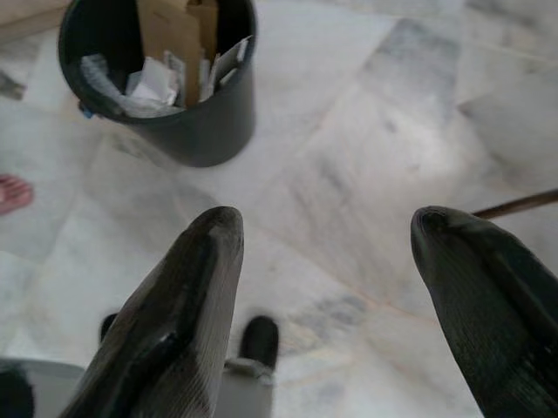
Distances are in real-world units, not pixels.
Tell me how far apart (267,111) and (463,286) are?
713mm

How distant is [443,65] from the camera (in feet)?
2.534

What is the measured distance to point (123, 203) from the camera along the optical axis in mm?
736

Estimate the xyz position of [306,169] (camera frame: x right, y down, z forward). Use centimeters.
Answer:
(6.2, -7.2, 72.9)

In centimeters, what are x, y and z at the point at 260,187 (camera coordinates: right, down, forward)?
(-3.2, -3.5, 72.5)

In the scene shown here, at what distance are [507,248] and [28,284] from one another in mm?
858

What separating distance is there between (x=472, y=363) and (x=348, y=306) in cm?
62.8

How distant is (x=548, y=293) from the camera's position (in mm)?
59

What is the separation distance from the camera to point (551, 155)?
0.789 m

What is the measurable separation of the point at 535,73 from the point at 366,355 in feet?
2.433

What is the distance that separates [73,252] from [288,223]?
44.0 centimetres

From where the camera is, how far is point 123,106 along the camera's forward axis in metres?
0.550

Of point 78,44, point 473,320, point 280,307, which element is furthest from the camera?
point 280,307

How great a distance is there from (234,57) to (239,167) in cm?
27.3

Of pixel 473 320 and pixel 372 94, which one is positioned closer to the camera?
pixel 473 320

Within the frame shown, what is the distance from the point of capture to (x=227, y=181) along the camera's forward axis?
0.731 meters

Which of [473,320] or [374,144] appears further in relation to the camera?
[374,144]

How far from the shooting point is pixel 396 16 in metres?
0.785

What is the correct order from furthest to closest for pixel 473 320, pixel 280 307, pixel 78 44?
pixel 280 307, pixel 78 44, pixel 473 320

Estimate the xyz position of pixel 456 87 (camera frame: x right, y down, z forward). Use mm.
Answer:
(393, -255, 768)

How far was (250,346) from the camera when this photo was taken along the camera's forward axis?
0.626 metres

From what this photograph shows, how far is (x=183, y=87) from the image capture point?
0.591 metres

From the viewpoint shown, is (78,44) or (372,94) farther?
(372,94)
